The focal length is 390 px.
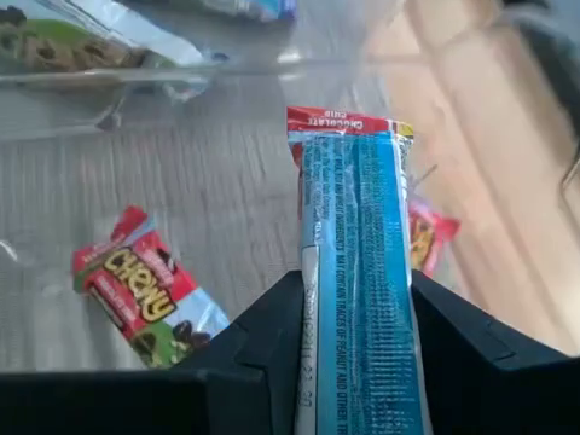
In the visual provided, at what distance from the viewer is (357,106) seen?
0.238 m

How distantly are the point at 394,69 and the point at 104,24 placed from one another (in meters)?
0.170

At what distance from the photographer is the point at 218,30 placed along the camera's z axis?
240mm

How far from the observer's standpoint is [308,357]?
0.273 feet

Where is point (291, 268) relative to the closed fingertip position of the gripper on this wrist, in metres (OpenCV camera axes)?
(-0.016, 0.006, 0.083)

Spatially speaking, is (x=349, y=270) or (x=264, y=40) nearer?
(x=349, y=270)

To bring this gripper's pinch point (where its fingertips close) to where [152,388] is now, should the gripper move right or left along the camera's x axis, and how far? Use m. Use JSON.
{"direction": "left", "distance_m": 0.030}

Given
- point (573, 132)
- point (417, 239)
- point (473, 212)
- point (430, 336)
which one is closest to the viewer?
point (430, 336)

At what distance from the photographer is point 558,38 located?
0.274 m

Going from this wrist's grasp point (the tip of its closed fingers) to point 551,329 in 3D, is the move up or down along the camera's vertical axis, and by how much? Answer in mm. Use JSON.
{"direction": "down", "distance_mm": 42}

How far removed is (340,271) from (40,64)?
0.194 metres

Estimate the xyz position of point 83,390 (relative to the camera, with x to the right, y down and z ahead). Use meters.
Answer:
(-0.019, 0.016, 0.038)

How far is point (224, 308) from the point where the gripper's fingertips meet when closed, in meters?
0.086

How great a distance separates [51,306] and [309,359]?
0.432ft

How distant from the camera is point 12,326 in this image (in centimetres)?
16.1

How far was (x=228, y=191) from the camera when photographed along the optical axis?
0.201 metres

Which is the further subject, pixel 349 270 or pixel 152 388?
pixel 349 270

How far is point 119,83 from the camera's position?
20.9cm

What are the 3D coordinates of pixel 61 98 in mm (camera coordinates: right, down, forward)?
(-114, -60, 203)

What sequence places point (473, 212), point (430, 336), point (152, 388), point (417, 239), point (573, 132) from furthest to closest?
point (573, 132)
point (473, 212)
point (417, 239)
point (430, 336)
point (152, 388)

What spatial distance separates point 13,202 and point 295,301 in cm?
15.6

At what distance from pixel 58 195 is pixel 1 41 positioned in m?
0.084

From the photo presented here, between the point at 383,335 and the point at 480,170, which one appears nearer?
the point at 383,335

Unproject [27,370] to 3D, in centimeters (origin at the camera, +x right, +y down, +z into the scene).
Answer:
(-10.1, 5.9, 15.6)

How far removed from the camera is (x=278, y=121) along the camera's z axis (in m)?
0.223

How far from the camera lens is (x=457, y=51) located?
0.276m

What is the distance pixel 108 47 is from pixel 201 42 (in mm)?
58
